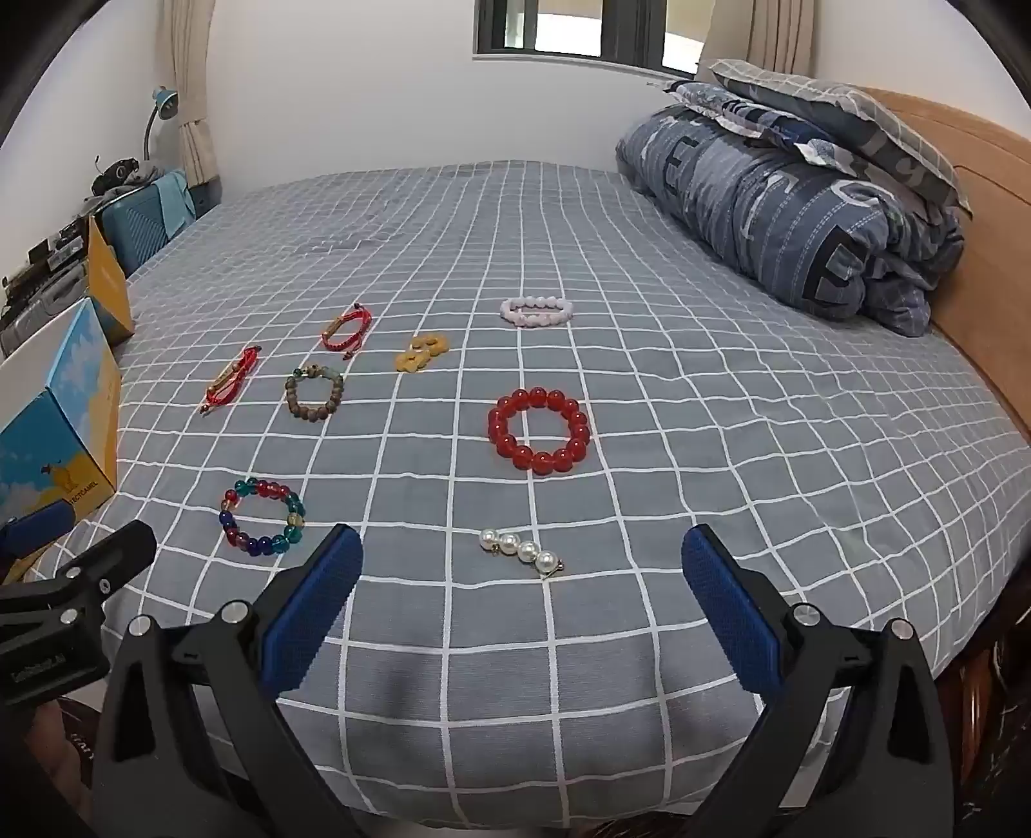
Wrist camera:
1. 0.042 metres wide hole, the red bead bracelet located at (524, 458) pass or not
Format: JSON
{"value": false}
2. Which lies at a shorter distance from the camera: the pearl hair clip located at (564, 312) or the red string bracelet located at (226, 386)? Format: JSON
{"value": "red string bracelet"}
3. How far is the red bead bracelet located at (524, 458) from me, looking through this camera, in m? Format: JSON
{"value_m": 0.25}
